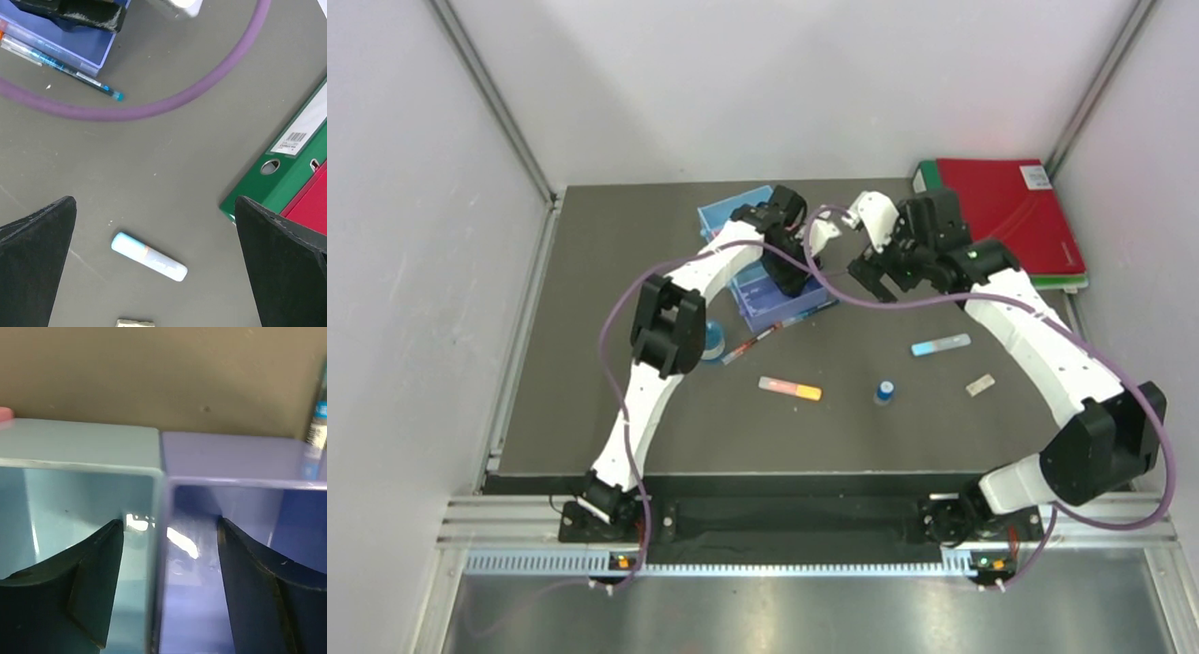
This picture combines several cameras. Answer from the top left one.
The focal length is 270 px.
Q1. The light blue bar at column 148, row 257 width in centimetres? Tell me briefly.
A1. Somewhere near 2.4 cm.

